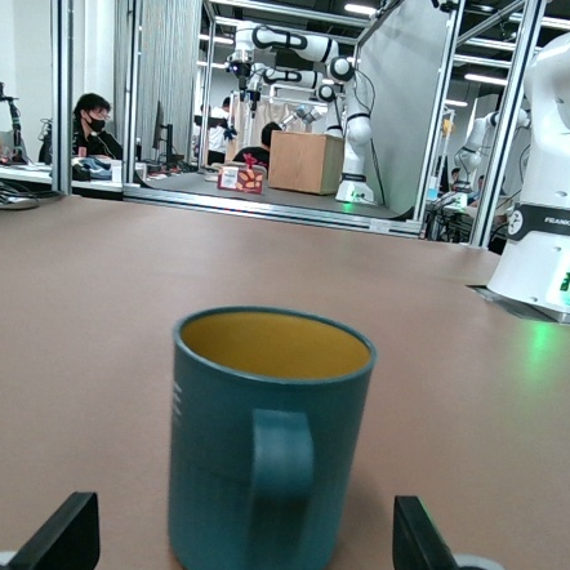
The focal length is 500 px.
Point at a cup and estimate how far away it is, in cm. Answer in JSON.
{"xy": [271, 379], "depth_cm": 16.3}
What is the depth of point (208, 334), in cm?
21.7
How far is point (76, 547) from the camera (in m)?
0.134
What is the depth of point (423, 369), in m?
0.446
